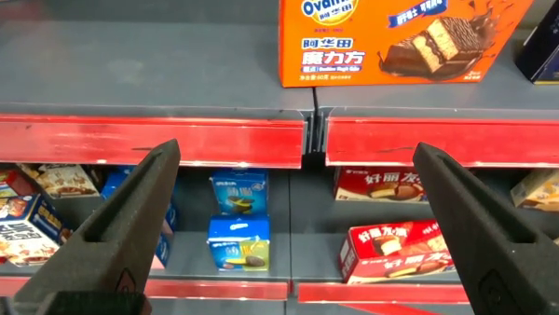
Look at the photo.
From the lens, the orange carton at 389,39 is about 232 mm away.
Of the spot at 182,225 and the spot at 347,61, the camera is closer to the spot at 347,61.
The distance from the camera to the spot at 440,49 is 240 mm.
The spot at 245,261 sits 524 mm from the camera.
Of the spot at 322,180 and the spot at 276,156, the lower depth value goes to the spot at 276,156.
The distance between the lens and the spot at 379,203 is 640 mm.
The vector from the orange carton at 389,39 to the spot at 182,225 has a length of 528 mm.
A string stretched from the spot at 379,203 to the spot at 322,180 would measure 128 mm.
